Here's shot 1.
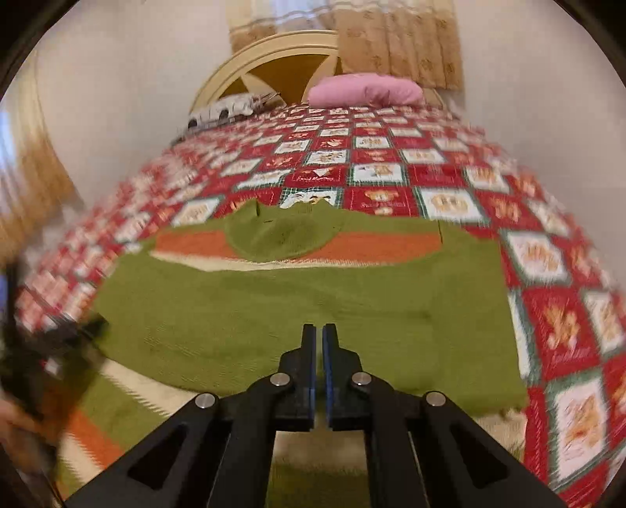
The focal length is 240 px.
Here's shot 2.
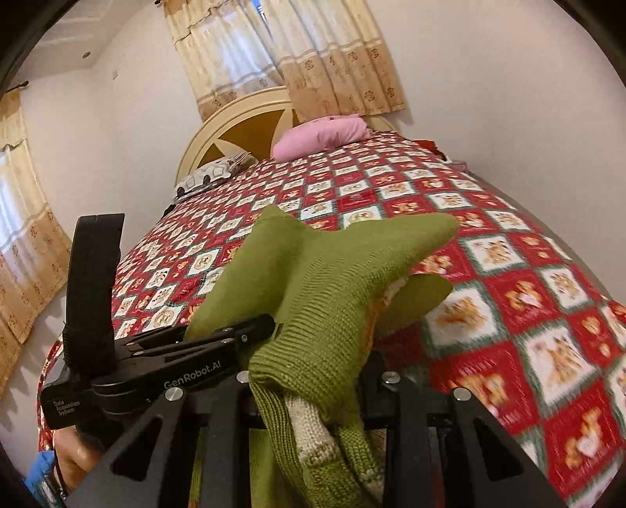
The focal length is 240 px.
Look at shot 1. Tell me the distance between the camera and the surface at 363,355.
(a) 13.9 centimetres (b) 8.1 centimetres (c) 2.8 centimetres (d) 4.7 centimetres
a
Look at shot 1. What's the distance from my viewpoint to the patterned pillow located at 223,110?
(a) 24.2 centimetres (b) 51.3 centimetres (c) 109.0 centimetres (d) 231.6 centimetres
c
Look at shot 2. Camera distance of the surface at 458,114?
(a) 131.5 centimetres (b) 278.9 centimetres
a
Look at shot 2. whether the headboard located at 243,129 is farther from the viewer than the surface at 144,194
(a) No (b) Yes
a
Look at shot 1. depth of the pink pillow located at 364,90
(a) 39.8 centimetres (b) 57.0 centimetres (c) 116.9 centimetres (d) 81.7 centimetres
d
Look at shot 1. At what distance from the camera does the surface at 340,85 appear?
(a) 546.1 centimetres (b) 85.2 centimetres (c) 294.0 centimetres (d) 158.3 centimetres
b
